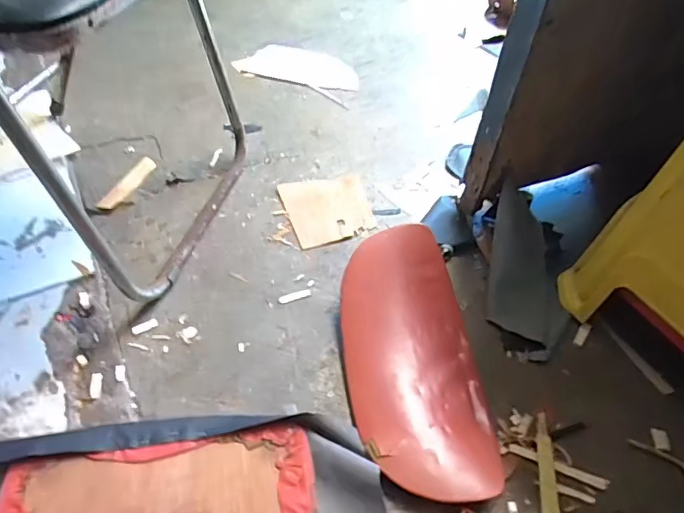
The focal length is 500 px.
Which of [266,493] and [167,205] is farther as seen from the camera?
[167,205]

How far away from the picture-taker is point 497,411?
2.177ft

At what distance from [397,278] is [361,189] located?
251 mm

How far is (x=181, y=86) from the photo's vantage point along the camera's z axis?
1.103 metres

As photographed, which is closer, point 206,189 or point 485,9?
point 206,189

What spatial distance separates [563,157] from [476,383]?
419 mm

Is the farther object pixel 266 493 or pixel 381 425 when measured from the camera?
pixel 381 425

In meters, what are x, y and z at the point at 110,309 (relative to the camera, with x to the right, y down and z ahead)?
(-0.355, 0.082, 0.755)

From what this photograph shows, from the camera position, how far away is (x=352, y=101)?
1109 mm

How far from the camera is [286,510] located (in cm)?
55.5

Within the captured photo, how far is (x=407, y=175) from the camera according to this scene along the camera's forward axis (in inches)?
37.19

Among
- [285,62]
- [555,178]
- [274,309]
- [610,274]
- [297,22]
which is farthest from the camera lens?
[297,22]

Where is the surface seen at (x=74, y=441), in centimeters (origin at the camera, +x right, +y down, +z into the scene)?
(-32.5, 22.4, 59.5)

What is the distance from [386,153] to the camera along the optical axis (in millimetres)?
983

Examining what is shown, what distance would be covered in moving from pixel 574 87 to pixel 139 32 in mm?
1027

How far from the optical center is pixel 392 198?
0.915 m

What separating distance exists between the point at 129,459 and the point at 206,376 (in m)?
0.147

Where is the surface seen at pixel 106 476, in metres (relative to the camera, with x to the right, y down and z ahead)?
(-0.268, 0.249, 0.558)

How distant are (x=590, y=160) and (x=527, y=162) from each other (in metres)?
0.194

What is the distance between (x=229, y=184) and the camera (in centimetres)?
90.3

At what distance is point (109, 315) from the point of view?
74.7cm

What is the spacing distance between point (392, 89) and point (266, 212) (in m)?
0.463

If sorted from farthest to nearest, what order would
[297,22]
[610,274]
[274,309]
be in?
[297,22] → [274,309] → [610,274]
